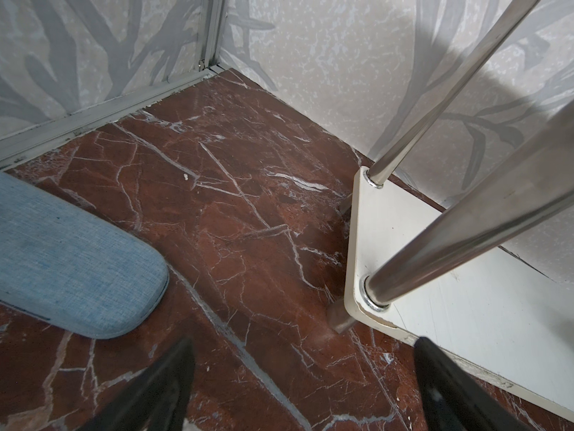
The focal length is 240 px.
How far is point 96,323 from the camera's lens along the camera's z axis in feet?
0.502

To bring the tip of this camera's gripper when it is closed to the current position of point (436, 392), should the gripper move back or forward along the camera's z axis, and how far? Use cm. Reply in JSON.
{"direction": "back", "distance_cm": 1.8}

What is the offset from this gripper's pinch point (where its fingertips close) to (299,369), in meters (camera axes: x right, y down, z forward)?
(0.004, 0.072, 0.112)

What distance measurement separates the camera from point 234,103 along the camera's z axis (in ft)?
1.343

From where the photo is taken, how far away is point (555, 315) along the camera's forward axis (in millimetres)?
298

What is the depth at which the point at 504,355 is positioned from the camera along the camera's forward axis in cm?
21.6

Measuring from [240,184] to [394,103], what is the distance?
0.351m

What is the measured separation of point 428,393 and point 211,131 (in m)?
0.349

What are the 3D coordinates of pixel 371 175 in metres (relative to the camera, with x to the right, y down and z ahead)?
(0.110, -0.048, 0.302)

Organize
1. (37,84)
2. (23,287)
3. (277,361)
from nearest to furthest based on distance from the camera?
(23,287) → (277,361) → (37,84)

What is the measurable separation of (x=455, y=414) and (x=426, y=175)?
541 millimetres

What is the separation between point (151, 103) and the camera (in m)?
0.330

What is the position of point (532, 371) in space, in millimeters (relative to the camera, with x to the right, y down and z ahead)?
(242, 143, 218)

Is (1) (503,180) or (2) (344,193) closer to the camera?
(1) (503,180)

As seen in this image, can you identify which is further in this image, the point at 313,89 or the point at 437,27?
the point at 313,89

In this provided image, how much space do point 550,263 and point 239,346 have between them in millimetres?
757

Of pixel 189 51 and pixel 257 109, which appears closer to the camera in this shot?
pixel 257 109

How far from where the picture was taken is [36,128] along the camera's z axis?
30.2cm

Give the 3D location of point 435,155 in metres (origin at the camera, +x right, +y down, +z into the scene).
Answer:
(0.316, -0.119, 0.487)

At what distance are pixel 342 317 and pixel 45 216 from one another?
233mm

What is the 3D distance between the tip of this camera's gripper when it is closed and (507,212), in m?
0.117

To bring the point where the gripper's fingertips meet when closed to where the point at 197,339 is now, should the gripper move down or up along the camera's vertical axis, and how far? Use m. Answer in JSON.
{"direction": "down", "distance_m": 0.038}

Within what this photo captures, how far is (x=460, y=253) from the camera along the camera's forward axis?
0.133m

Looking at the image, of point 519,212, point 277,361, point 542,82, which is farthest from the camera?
point 542,82

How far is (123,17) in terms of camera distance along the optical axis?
33.2 cm

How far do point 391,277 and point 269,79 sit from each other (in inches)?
18.57

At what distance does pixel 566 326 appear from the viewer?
292mm
